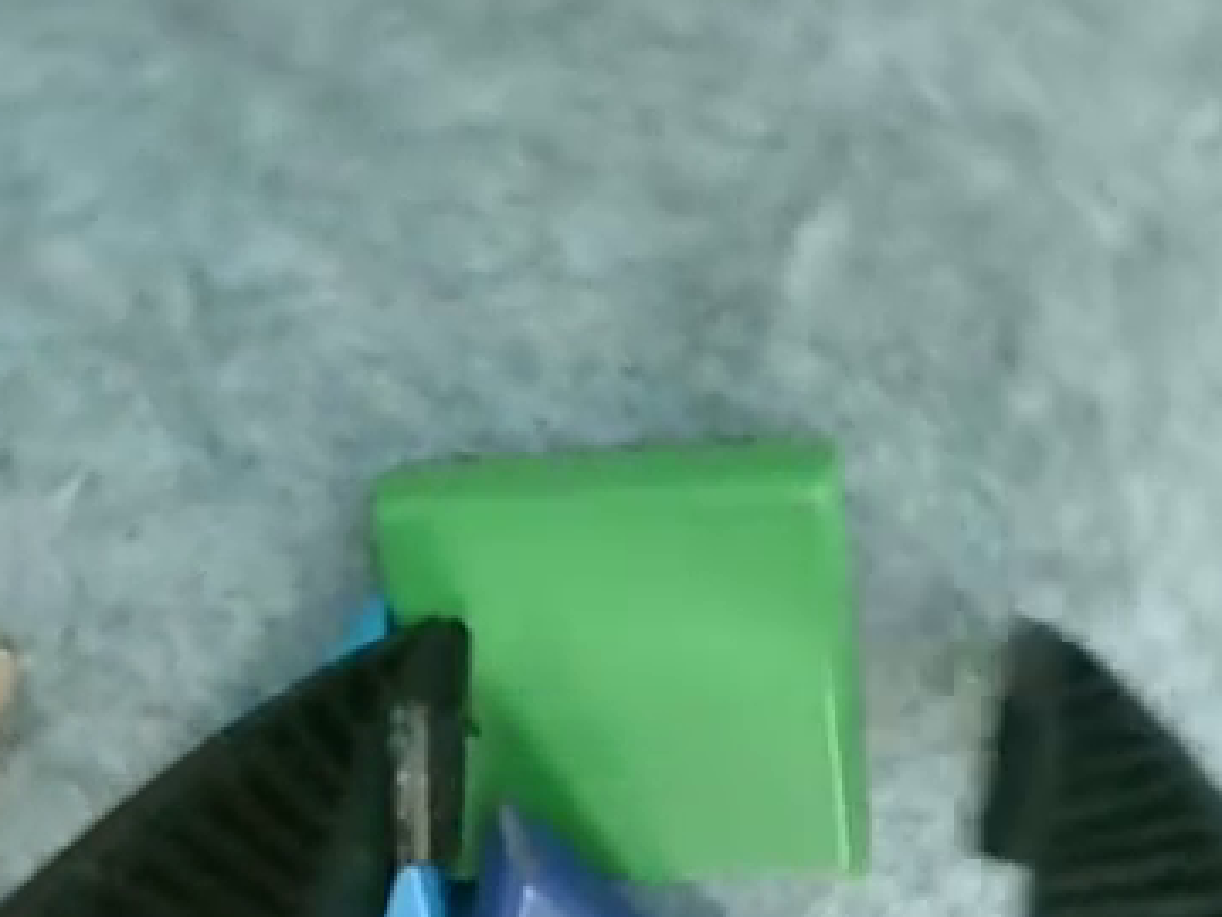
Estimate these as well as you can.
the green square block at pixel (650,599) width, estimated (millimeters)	28
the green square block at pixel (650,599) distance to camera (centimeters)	11.2
